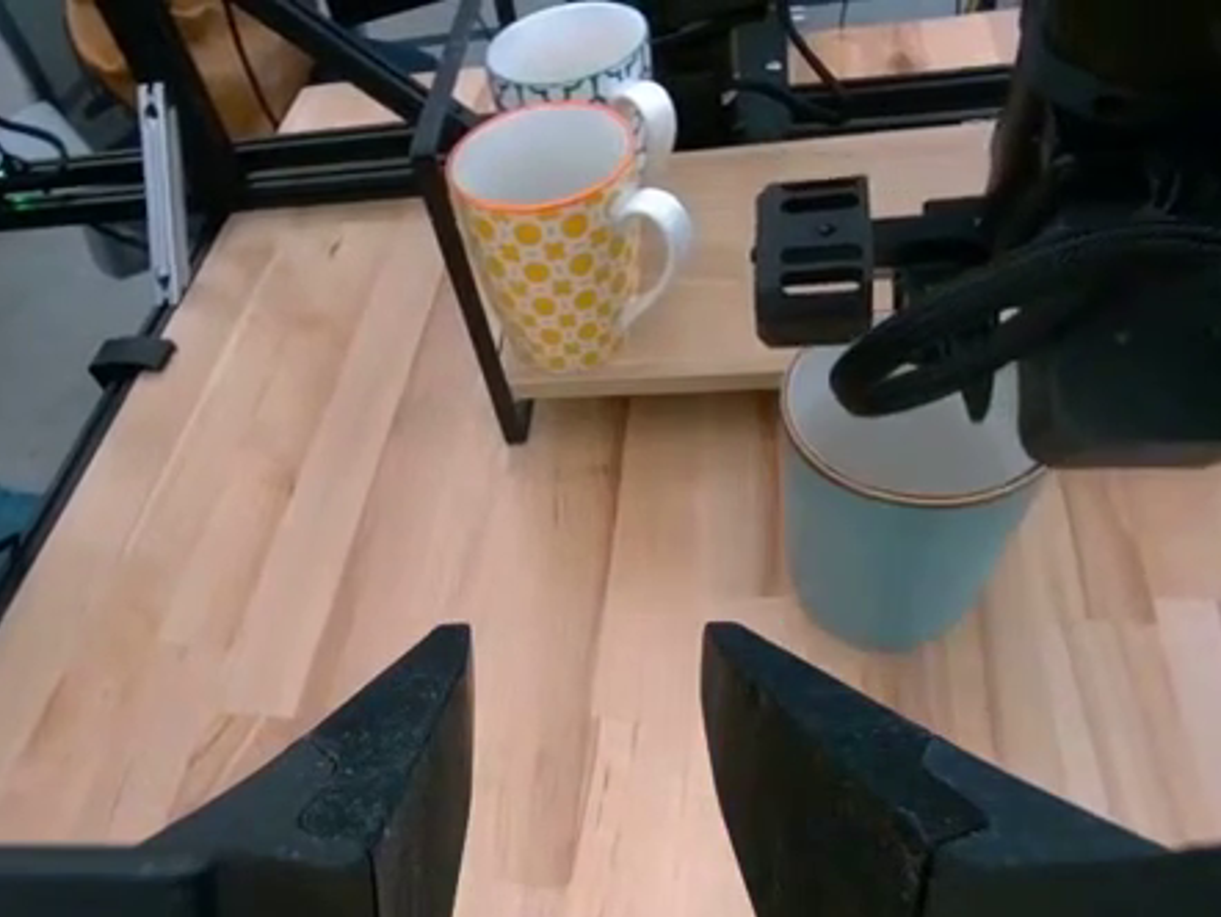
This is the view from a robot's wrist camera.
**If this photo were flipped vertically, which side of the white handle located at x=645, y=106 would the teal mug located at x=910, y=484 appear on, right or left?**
right

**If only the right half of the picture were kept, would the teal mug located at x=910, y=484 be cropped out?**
no

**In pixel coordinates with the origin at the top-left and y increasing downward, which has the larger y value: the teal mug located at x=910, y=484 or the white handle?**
the teal mug

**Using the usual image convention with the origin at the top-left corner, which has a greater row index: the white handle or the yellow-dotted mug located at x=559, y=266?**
the yellow-dotted mug

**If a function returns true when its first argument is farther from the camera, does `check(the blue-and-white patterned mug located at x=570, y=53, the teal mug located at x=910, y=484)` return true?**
yes

